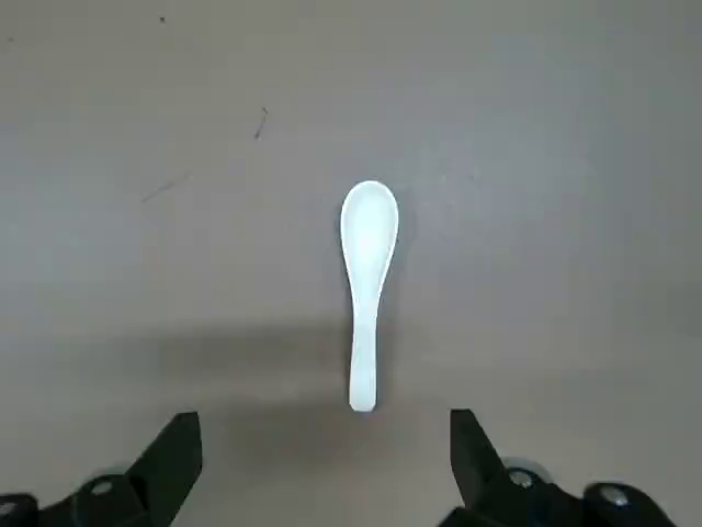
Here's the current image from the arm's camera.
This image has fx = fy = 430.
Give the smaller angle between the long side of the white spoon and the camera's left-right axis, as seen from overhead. 90 deg
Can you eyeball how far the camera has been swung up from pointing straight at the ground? 1 deg
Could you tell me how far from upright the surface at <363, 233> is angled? 86 deg
